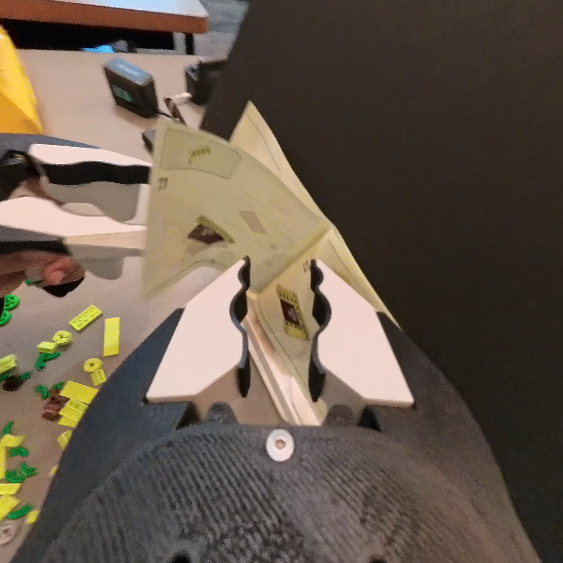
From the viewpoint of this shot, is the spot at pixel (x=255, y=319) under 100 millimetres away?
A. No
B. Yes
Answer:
A
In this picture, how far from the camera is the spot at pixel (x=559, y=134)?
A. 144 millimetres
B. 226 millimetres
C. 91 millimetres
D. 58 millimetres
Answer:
C
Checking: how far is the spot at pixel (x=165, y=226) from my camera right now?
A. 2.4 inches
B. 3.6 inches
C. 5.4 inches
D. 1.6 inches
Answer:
C
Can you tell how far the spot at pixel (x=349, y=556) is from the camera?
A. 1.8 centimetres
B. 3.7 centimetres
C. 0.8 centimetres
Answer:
B
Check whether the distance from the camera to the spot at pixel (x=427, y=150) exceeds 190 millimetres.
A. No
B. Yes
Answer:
A
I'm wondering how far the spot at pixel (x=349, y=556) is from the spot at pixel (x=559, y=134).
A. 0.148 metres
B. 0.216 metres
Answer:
A
